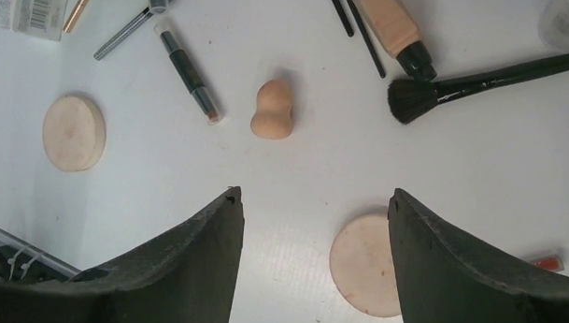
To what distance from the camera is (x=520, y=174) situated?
11.70 inches

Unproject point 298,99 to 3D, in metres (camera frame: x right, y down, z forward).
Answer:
(0.014, -0.058, 0.377)

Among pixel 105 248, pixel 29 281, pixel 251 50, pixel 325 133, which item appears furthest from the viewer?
pixel 29 281

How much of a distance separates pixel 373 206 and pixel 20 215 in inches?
18.64

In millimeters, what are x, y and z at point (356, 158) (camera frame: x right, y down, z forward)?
(64, -3, 355)

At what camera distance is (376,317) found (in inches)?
14.03

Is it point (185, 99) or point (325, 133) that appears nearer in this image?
point (325, 133)

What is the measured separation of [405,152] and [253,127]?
5.32 inches

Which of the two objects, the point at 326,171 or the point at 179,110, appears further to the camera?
the point at 179,110

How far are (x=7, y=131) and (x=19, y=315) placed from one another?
0.619 m

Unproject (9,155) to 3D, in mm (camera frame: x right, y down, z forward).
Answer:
(-362, -8, 563)

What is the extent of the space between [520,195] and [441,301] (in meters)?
0.260

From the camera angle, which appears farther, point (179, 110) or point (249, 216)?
point (179, 110)

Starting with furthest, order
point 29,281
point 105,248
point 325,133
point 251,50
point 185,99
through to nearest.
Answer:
point 29,281, point 105,248, point 185,99, point 251,50, point 325,133

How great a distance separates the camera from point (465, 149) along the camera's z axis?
0.314 meters

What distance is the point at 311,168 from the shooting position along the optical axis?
0.375 meters

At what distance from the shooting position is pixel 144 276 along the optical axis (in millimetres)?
75

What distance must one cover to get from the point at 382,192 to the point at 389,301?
0.092m

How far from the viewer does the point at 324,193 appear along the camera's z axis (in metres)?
0.370

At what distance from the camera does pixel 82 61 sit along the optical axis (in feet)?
1.624

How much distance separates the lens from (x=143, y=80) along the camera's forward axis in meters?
0.457

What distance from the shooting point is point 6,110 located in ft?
1.839

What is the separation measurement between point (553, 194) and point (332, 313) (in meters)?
0.215
